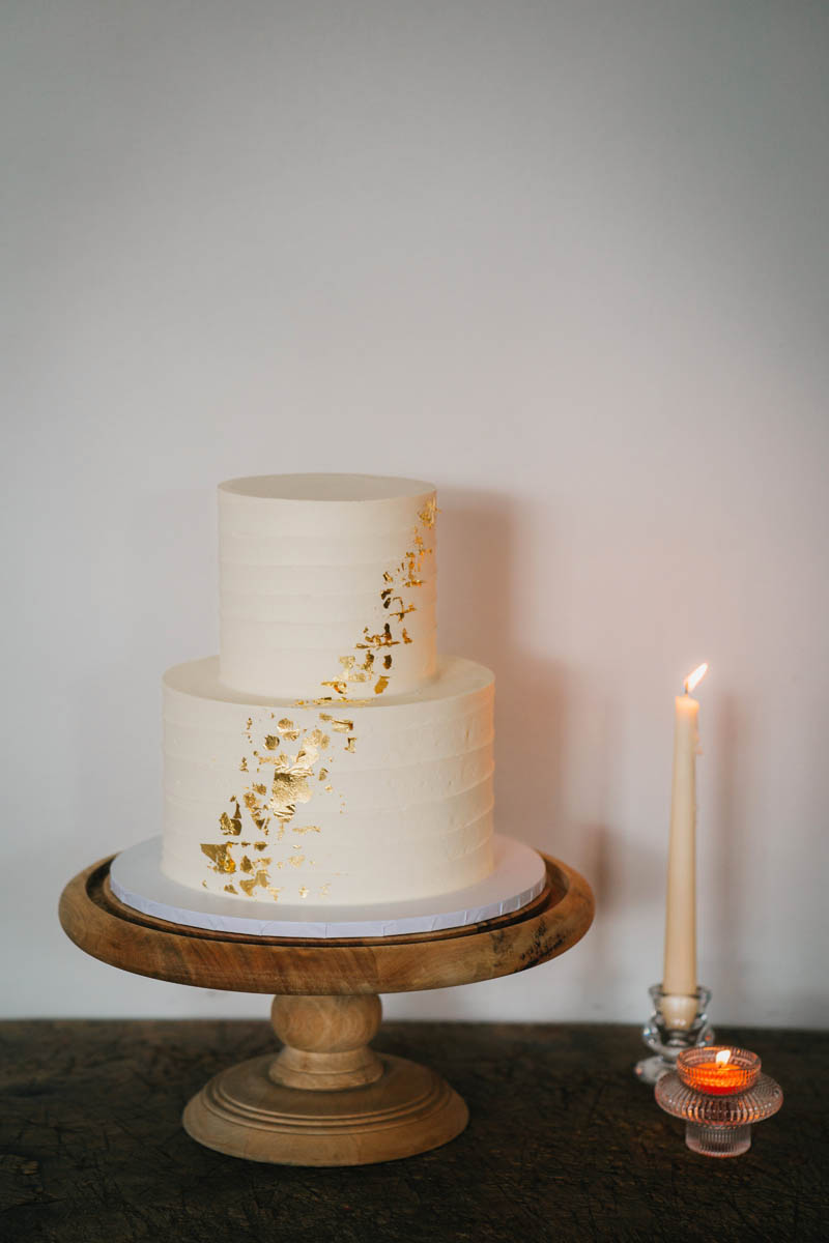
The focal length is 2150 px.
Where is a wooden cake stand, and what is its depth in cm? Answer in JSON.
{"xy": [324, 1015], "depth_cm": 136.5}
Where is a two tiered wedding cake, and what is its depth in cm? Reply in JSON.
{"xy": [325, 706], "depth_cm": 129.1}
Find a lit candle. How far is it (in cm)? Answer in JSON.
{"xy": [681, 864], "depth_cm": 141.9}
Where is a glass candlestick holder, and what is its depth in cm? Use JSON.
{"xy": [718, 1099], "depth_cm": 134.7}
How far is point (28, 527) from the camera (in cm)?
156.3
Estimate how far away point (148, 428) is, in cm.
155.4
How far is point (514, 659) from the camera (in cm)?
158.4
